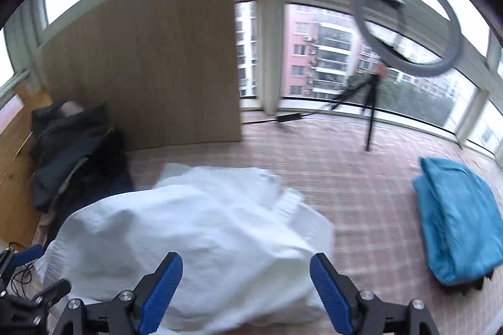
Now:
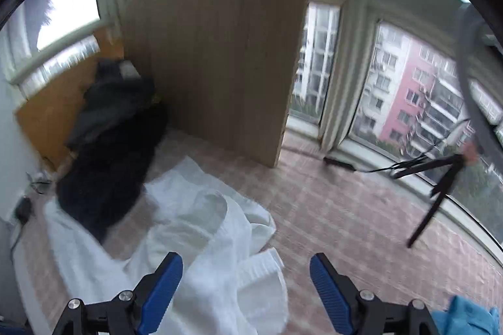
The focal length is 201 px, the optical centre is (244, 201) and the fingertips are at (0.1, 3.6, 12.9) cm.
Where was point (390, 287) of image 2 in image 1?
[374, 179]
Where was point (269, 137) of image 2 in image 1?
[231, 117]
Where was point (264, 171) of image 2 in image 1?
[238, 146]
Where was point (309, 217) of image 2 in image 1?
[292, 161]
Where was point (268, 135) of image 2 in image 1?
[230, 116]
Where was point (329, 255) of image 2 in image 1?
[323, 177]
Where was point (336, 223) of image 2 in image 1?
[313, 157]
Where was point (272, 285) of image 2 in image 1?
[304, 213]
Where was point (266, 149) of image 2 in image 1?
[231, 128]
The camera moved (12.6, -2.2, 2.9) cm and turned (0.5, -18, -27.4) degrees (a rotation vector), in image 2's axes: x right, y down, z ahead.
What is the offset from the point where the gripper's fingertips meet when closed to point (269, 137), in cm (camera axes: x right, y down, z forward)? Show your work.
Match in image 1: (231, 117)
Lens distortion: small
With the camera's turn undone = (231, 117) rotated by (-0.5, 18, 27.4) degrees = (336, 133)
Disparity in x = 336 - 269 = 67 px
Pixels from centre = 336 - 244 = 92 px
Depth = (focal length · move right - pixels from centre · move ahead) / disparity = (201 · 12.6 - 92 · 2.9) / 67 = (2532.6 - 266.8) / 67 = 2265.8 / 67 = 33.8 cm
Right of the camera ≈ 4.4 cm
Down from the camera ≈ -11.2 cm
From the fingertips = (right, down, depth) - fingertips = (4.4, -11.2, 33.8) - (0.1, 3.6, 12.9) = (4.3, -14.8, 20.9) cm
Between the fingers? no
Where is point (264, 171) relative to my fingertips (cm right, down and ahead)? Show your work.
Match in image 1: (238, 146)
Lens distortion: small
With the camera's turn undone = (238, 146) rotated by (-0.5, 18, 27.4) degrees = (328, 164)
Disparity in x = 328 - 264 = 64 px
Pixels from centre = 328 - 244 = 84 px
Depth = (focal length · move right - pixels from centre · move ahead) / disparity = (201 · 12.6 - 84 · 2.9) / 64 = (2532.6 - 243.6) / 64 = 2289 / 64 = 35.8 cm
Right of the camera = (x - centre x) · depth / focal length = (264 - 244) · 35.8 / 201 = 3.6 cm
Down from the camera = (y - centre y) · depth / focal length = (171 - 201) · 35.8 / 201 = -5.3 cm
From the fingertips = (right, down, depth) - fingertips = (3.6, -5.3, 35.8) - (0.1, 3.6, 12.9) = (3.5, -8.9, 22.9) cm
Between the fingers? no
